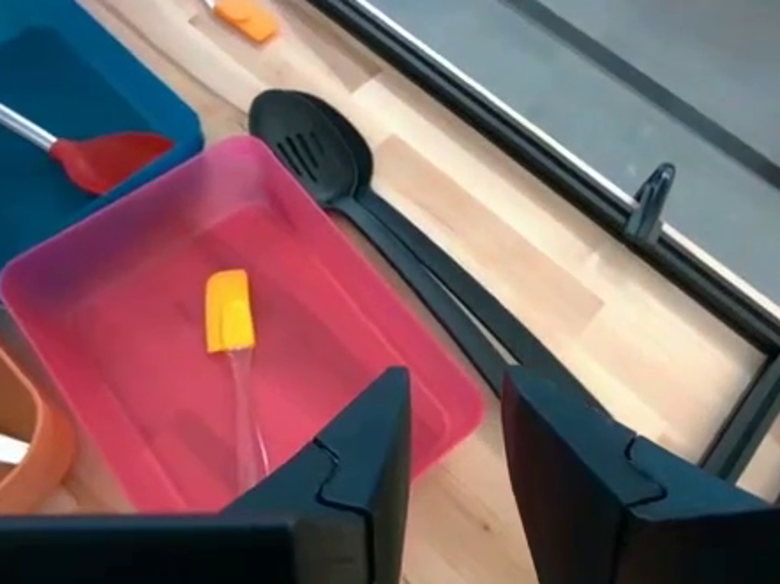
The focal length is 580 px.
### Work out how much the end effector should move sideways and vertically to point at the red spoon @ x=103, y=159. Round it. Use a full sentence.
The planar move that aligns the end effector with the red spoon @ x=103, y=159 is 24cm left and 0cm up.

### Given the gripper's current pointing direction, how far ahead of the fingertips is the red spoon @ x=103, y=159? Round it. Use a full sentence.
Looking down the gripper's axis, the fingertips are behind the red spoon @ x=103, y=159 by 34cm.

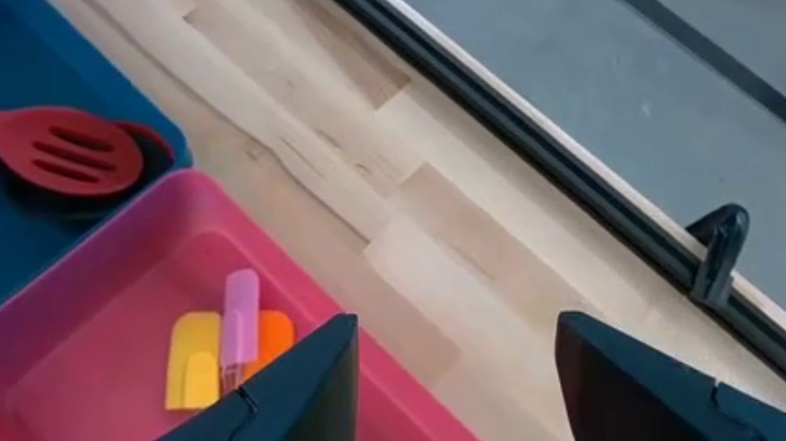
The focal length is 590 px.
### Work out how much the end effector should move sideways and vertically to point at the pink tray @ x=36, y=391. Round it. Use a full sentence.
The planar move that aligns the end effector with the pink tray @ x=36, y=391 is 24cm left and 15cm down.

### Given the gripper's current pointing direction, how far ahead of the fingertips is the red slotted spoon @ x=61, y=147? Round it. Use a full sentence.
Looking down the gripper's axis, the fingertips are behind the red slotted spoon @ x=61, y=147 by 27cm.

